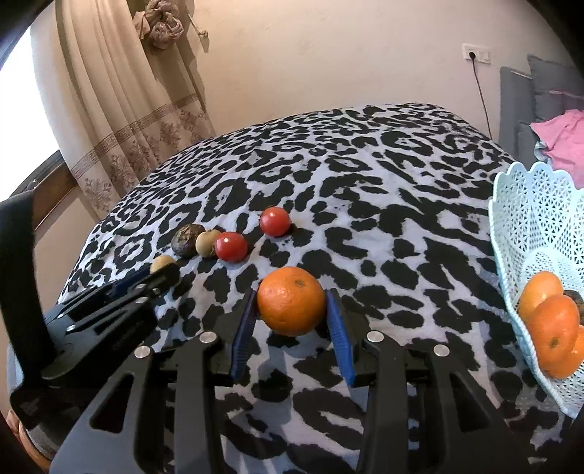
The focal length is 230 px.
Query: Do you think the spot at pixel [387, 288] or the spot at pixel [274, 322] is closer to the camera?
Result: The spot at pixel [274, 322].
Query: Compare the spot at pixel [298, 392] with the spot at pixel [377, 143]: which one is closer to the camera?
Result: The spot at pixel [298, 392].
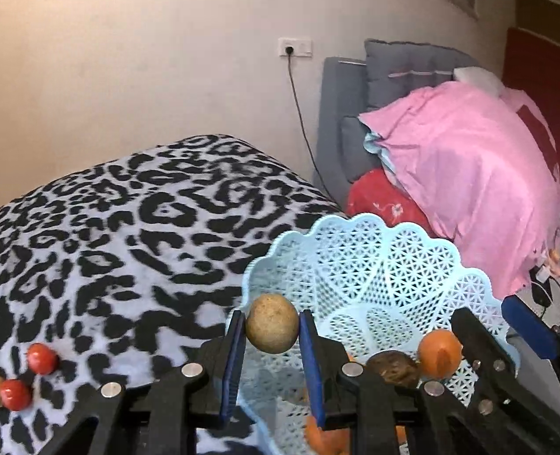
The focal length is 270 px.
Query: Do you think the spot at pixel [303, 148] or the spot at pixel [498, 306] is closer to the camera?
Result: The spot at pixel [498, 306].
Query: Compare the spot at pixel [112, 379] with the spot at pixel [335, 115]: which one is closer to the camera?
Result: The spot at pixel [112, 379].
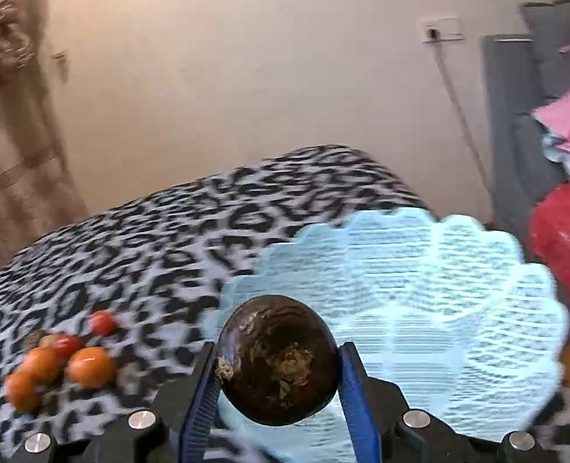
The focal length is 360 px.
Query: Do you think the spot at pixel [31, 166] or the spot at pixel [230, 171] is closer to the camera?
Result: The spot at pixel [230, 171].
